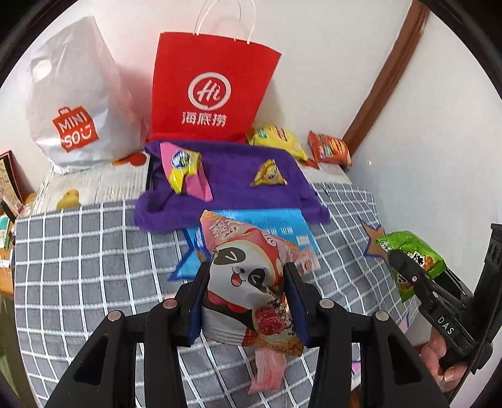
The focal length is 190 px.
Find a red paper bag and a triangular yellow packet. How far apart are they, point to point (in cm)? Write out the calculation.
Red paper bag: at (206, 94), depth ≈ 31.5 cm
Triangular yellow packet: at (269, 173), depth ≈ 38.7 cm
Difference across the image ≈ 19.6 cm
Depth difference = 38.7 − 31.5 = 7.2 cm
Total distance = √(difference across the image² + depth difference²) = √(19.6² + 7.2²) = 20.9 cm
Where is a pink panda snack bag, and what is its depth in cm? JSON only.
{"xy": [248, 282], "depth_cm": 8.5}
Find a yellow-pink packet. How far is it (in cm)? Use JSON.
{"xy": [184, 169], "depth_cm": 29.9}
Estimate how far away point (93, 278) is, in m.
0.202
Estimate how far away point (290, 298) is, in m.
0.091
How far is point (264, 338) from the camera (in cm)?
8.2
